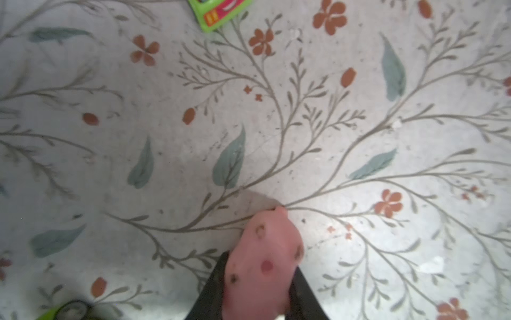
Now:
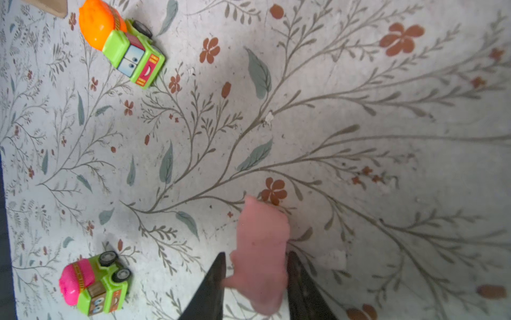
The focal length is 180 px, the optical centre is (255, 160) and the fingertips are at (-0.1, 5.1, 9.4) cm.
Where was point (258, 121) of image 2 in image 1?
[383, 126]
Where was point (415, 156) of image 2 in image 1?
[506, 180]
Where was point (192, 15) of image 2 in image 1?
out of view
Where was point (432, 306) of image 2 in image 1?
[494, 289]
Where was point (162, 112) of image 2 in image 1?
[230, 79]
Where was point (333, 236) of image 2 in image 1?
[437, 245]
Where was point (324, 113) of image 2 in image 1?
[451, 132]
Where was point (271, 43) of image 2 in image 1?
[413, 42]
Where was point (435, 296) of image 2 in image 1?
[497, 281]
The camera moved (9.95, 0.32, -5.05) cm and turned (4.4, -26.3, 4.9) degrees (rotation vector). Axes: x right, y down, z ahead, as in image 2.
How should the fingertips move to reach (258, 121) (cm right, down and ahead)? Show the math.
Same point in image 1: (383, 126)
Lens distortion: small
With the camera's turn undone = (383, 126) rotated by (-4.4, 26.3, -4.9) degrees = (576, 99)
Shift in x = 576 − 258 = 318 px
Pixels from centre = 576 − 255 = 321 px
Depth = (focal length × move right − pixels from centre × move ahead) / shift = (180 × 9.95 − 321 × (-5.05)) / 318 = (1791 − (-1621.05)) / 318 = 3412.05 / 318 = 10.7 cm
Right of the camera ≈ 0.1 cm
Down from the camera ≈ -2.1 cm
Offset = (right, down, depth) − fingertips = (0.1, -2.1, 10.7) − (-0.1, 5.1, 9.4) = (0.2, -7.2, 1.3) cm
If I closed now, would that point be between the fingertips? no
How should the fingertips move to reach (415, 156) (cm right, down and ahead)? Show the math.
Same point in image 1: (506, 180)
Lens distortion: small
With the camera's turn undone = (506, 180) rotated by (-4.4, 26.3, -4.9) degrees = (1381, 177)
Shift in x = 1381 − 415 = 966 px
Pixels from centre = 1381 − 255 = 1126 px
Depth = (focal length × move right − pixels from centre × move ahead) / shift = (180 × 9.95 − 1126 × (-5.05)) / 966 = (1791 − (-5686.3)) / 966 = 7477.3 / 966 = 7.7 cm
Right of the camera = (x − centre x) × depth / focal length = (415 − 255) × 7.7 / 180 = 6.8 cm
Down from the camera = (y − centre y) × depth / focal length = (156 − 160) × 7.7 / 180 = -0.2 cm
Offset = (right, down, depth) − fingertips = (6.8, -0.2, 7.7) − (-0.1, 5.1, 9.4) = (6.9, -5.3, -1.7) cm
If I closed now, would that point be between the fingertips? no
